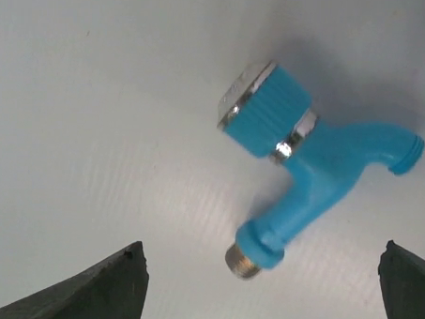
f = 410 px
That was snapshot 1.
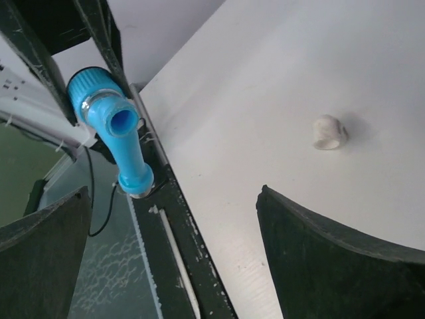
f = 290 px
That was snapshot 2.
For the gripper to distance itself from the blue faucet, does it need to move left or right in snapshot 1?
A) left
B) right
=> A) left
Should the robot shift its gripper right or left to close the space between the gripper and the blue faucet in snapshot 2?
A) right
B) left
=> B) left
